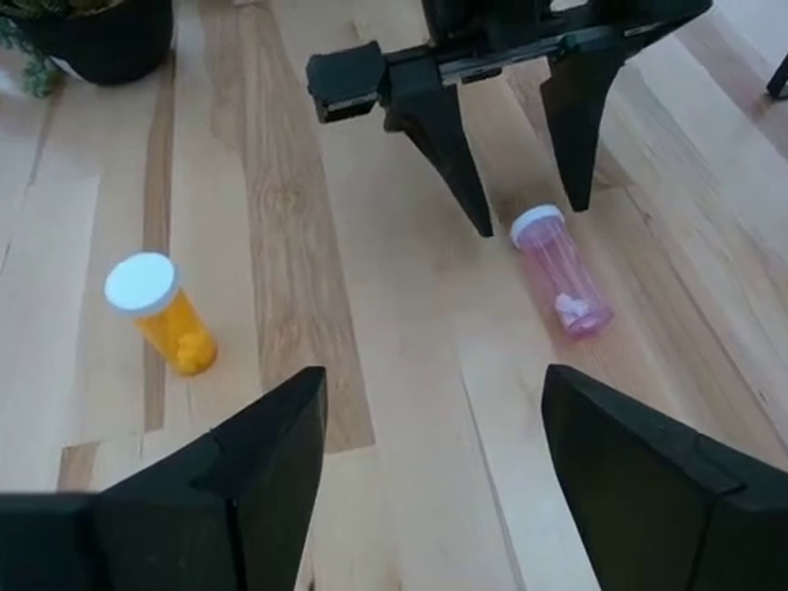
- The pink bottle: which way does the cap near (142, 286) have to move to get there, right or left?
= right
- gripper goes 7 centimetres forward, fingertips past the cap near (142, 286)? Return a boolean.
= False
